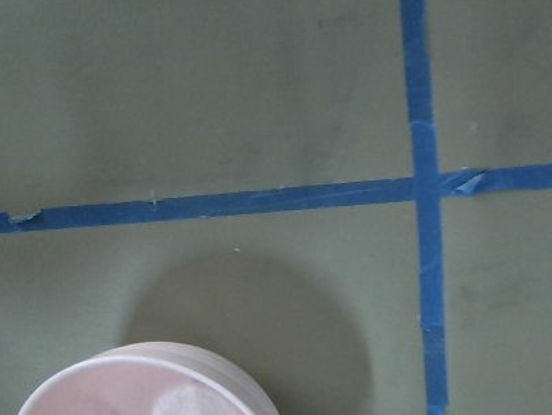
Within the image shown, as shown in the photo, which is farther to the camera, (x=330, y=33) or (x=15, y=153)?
(x=15, y=153)

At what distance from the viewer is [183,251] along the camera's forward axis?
0.929 feet

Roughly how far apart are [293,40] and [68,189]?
11.9cm

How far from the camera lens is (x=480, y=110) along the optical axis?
242 mm

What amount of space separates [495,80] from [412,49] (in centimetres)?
3.4

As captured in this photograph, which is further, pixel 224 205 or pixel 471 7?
pixel 224 205

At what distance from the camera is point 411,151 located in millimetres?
251

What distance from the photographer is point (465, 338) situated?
26.3 centimetres

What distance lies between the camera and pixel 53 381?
25.4 centimetres

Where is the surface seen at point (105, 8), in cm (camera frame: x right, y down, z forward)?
(-6.8, -7.9, 26.7)

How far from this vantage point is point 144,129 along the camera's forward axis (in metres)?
0.275

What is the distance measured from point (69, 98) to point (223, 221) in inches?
3.23

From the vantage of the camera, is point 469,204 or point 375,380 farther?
point 375,380

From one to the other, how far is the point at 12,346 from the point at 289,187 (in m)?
0.161

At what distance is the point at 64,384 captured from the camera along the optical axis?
0.857ft

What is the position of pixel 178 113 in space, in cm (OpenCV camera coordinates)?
(-4.0, -3.9, 27.0)

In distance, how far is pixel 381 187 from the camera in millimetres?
257

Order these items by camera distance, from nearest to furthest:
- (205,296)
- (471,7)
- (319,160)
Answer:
(471,7), (319,160), (205,296)

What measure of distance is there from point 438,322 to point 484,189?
0.061m

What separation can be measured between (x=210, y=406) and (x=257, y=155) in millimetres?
116

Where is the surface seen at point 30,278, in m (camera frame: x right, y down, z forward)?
(-0.113, 0.033, 0.303)

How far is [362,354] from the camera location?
275 mm

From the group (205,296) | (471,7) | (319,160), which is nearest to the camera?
(471,7)
